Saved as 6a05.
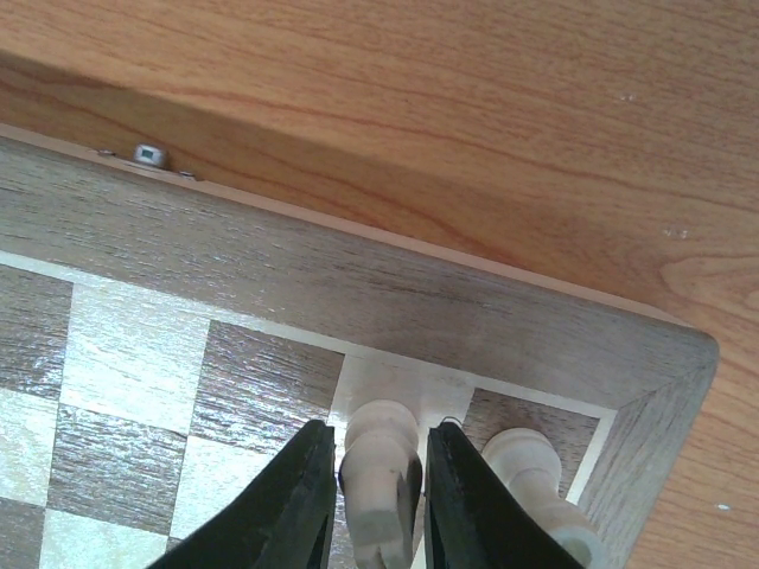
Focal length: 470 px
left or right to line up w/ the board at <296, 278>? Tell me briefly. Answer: Should be left.
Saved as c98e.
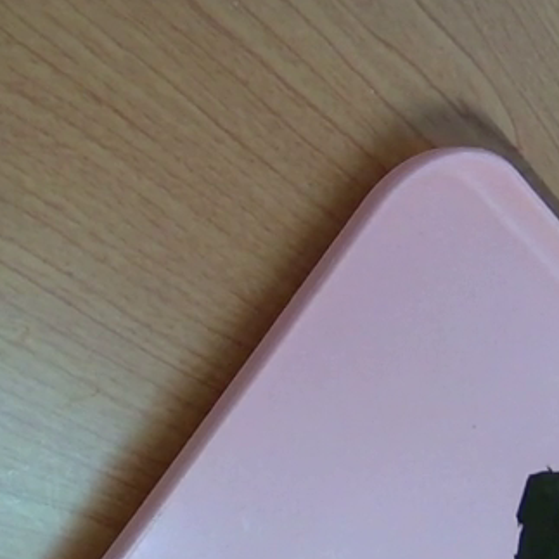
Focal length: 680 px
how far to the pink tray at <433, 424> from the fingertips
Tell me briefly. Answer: I estimate 166 mm.
